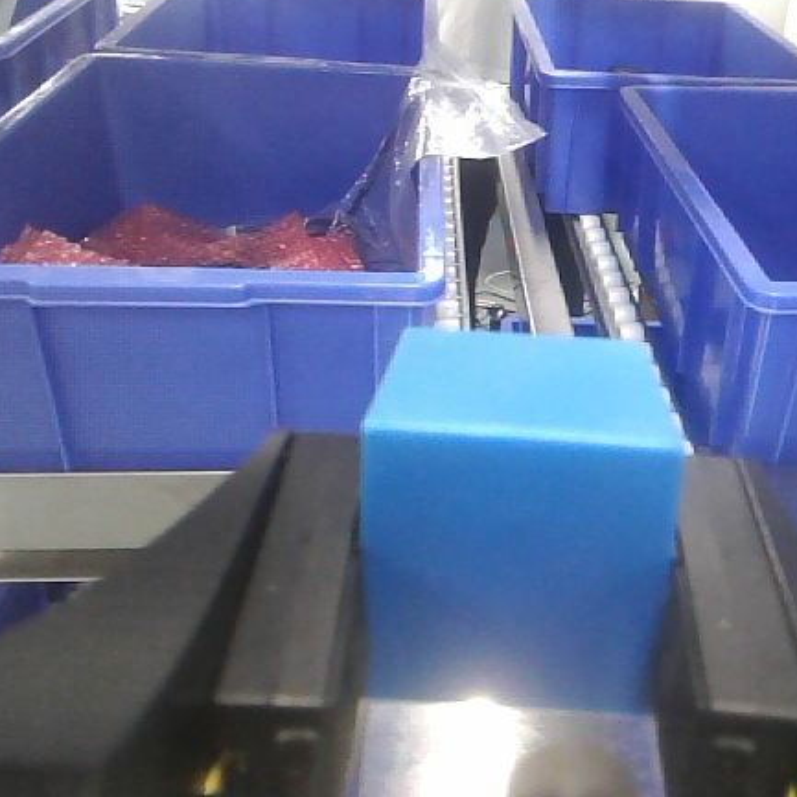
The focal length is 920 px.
**Question:** How far off is the small matte bright blue cube from the brushed-steel shelf? Use metres. Just the number.
**Answer:** 0.61

